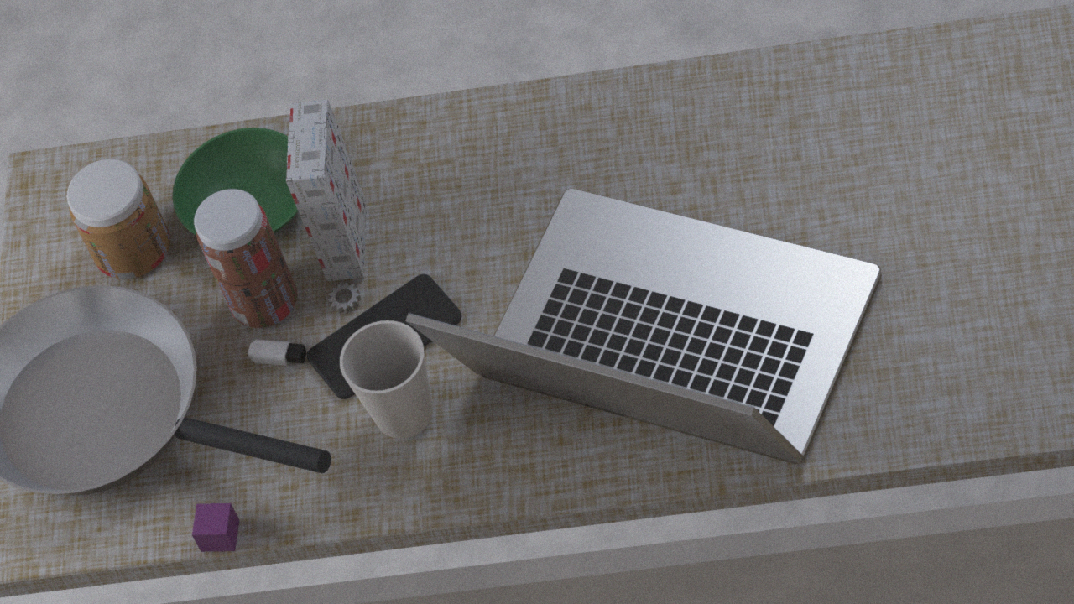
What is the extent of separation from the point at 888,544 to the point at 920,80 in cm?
94.8

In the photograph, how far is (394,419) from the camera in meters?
2.854

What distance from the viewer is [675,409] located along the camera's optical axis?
2.713 metres

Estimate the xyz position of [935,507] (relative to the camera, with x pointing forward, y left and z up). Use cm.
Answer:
(356.2, -47.3, -24.5)

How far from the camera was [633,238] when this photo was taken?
2961mm

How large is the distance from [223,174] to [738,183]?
53.6 cm

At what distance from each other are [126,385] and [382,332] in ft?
0.962

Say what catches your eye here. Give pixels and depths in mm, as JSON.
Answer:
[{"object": "gear", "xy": [347, 304], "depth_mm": 2980}, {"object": "jar", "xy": [245, 258], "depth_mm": 2890}]

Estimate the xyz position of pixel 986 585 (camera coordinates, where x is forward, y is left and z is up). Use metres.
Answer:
(2.232, -0.334, -0.211)

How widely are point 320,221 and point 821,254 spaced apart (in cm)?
48.9

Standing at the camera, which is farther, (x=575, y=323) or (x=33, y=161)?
(x=33, y=161)

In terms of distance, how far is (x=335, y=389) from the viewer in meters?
2.927

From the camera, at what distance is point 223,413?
294.4cm

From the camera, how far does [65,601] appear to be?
369.8 cm

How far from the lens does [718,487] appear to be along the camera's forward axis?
280.2 centimetres

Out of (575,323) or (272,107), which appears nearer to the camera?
(575,323)

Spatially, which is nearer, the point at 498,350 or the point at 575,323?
the point at 498,350

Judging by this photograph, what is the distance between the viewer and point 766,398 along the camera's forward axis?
283.2 centimetres
